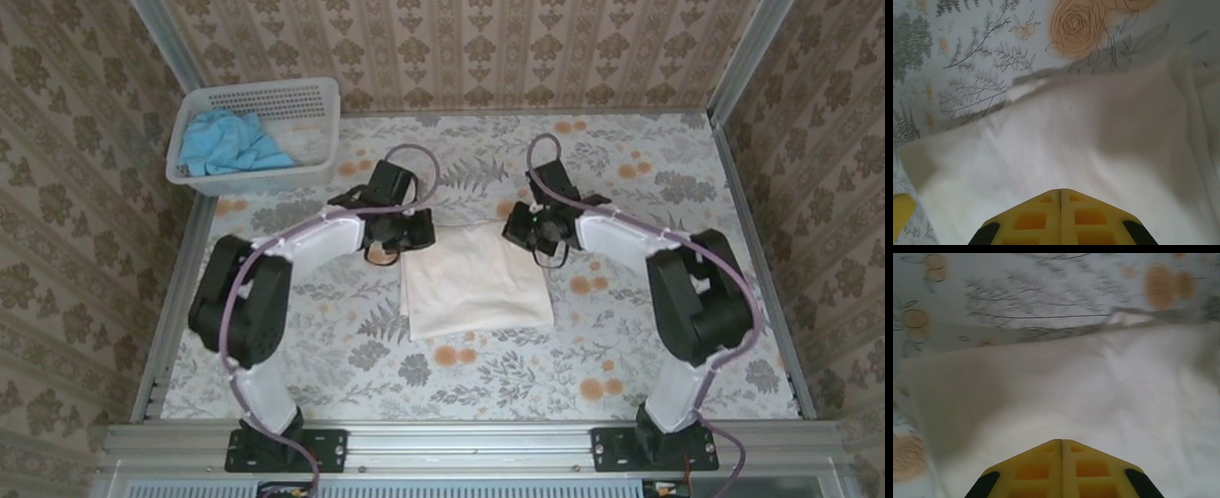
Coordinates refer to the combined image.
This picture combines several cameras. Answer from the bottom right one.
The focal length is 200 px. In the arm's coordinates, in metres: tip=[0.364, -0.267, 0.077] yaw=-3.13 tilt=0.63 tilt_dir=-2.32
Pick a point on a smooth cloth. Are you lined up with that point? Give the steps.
Smooth cloth: at (1097, 385)
Where the gripper would land if it went straight down: (1025, 422)
Offset right in the image: about 0.058 m
Offset up in the image: about 0.024 m
Image right, in the arm's axes = (cos(yaw), sin(yaw)) = (cos(-3.13), sin(-3.13)) = (-1.000, -0.012)
Image up, in the arm's axes = (-sin(yaw), cos(yaw)) = (0.012, -1.000)
Move = offset right * image right + offset up * image up = 0.058 * (-1.000, -0.012) + 0.024 * (0.012, -1.000) = (-0.058, -0.025) m
Goal = tip + move = (0.364, -0.267) + (-0.058, -0.025) = (0.306, -0.292) m
Length of the move = sqrt((-0.058)^2 + (-0.025)^2) = 0.063 m
Lined up (within 0.02 m)? 0.063 >= 0.02, so no
